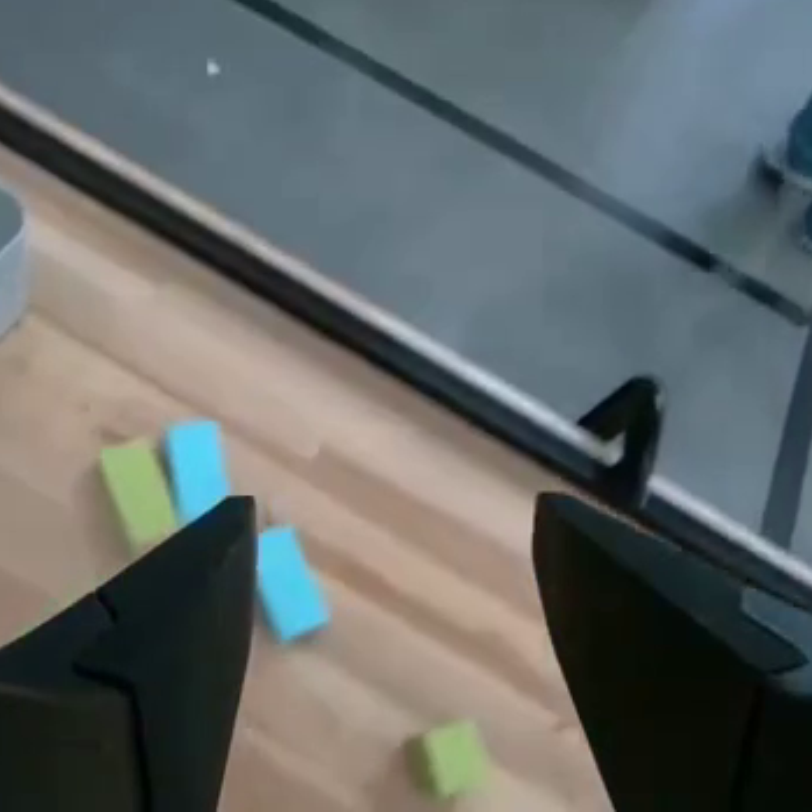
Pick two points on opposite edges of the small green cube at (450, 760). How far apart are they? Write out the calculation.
Physical span ≈ 3.5 cm
Edge pixels: (421, 770), (485, 749)
Span in the image = √((485 − 421)² + (770 − 749)²) = 67 px
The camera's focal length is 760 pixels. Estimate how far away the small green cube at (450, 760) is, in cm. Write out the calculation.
Distance from the camera = focal length × physical span / span in the image = 760 × 3.5 / 67 = 39.7 cm
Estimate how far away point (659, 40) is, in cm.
230.2
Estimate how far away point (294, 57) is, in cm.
190.6
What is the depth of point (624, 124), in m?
2.08
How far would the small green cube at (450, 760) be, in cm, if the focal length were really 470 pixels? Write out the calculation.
Distance from the camera = focal length × physical span / span in the image = 470 × 3.5 / 67 = 24.6 cm
